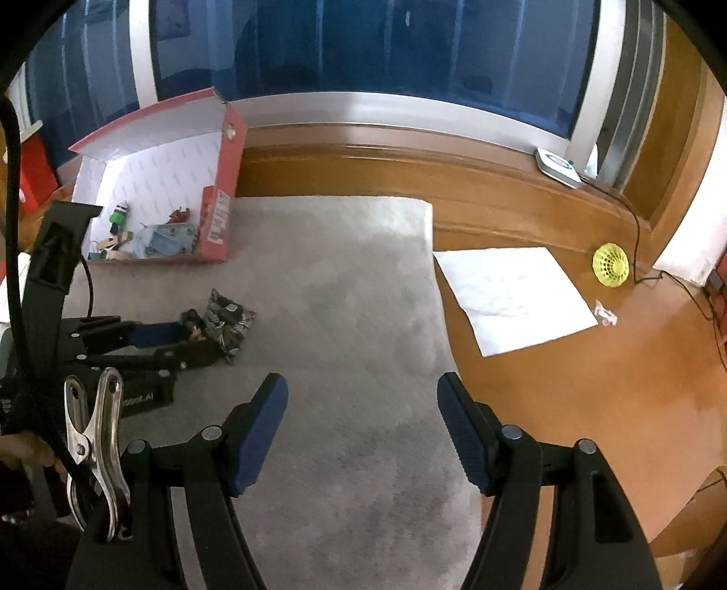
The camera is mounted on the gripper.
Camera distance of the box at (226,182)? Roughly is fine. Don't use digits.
nine inches

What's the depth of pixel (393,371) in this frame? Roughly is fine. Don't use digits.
eight inches

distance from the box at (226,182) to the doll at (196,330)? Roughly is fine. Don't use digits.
six inches

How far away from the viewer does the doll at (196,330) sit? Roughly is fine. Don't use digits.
seven inches

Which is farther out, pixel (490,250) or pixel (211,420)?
pixel (490,250)

